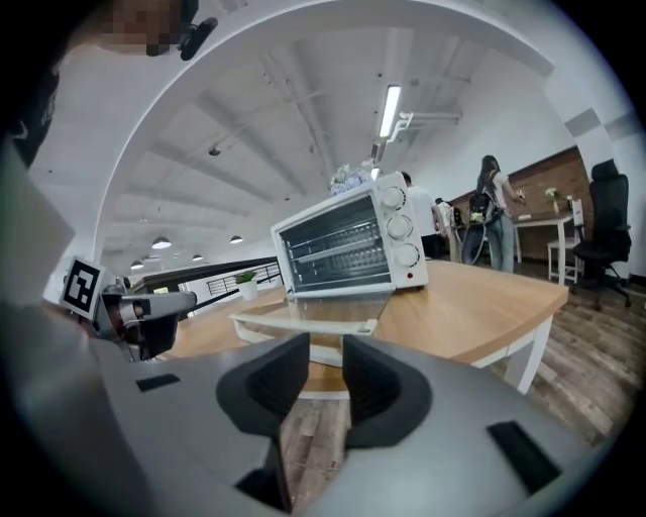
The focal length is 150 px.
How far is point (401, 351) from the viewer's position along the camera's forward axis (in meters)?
0.076

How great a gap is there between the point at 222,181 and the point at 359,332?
5.108m

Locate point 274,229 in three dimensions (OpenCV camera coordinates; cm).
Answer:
(-17.2, -10.3, 48.4)

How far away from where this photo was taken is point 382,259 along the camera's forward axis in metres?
0.362

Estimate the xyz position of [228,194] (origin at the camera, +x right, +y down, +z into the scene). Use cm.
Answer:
(-331.7, -226.1, 442.3)

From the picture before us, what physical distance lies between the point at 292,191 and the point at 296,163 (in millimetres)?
1926

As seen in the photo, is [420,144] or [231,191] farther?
[231,191]

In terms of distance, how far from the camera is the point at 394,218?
295 mm

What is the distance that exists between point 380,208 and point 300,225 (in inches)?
9.58

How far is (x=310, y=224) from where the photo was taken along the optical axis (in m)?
0.449

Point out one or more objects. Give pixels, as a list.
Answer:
- person (490, 207)

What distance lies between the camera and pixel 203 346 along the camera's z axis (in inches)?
11.42

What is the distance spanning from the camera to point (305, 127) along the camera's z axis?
2401mm

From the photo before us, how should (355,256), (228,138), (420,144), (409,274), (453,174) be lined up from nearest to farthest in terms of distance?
(409,274)
(355,256)
(228,138)
(453,174)
(420,144)

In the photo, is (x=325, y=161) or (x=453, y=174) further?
(x=325, y=161)

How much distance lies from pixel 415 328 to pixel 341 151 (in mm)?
4758

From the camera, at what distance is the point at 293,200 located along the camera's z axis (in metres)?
6.213

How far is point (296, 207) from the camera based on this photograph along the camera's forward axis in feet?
20.498
